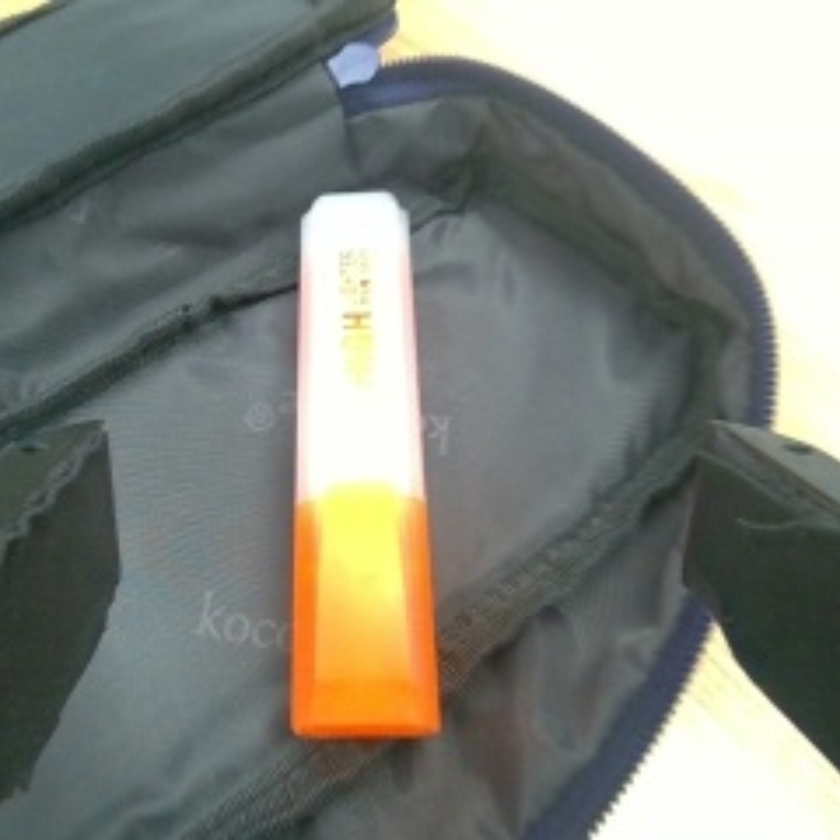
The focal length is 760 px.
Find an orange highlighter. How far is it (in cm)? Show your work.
Position in the image: (358, 474)
Endpoints: (295, 465), (421, 465)
Size in pixels = 421 - 295 = 126 px
True size ~ 2.4 cm
Depth = focal length * true size / size in pixels = 760 * 2.4 / 126 = 14.5 cm
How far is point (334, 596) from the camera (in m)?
0.129
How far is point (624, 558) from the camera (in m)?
0.143
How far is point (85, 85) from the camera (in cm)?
18.6
